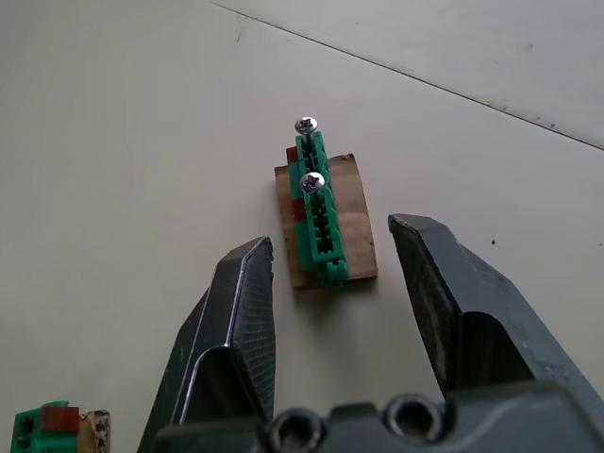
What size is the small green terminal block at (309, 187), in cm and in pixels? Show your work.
True size: about 4.3 cm
Edges: (299, 135), (328, 285)
Size in the image = sqrt((328 - 299)^2 + (285 - 135)^2) = 153 px
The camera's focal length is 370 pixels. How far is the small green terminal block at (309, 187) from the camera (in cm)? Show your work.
Depth = focal length * true size / size in the image = 370 * 4.3 / 153 = 10.4 cm
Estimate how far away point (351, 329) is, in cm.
10.4
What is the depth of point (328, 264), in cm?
9.7
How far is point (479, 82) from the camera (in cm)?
13.0
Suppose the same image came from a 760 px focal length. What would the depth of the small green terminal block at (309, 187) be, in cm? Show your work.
Depth = focal length * true size / size in the image = 760 * 4.3 / 153 = 21.4 cm
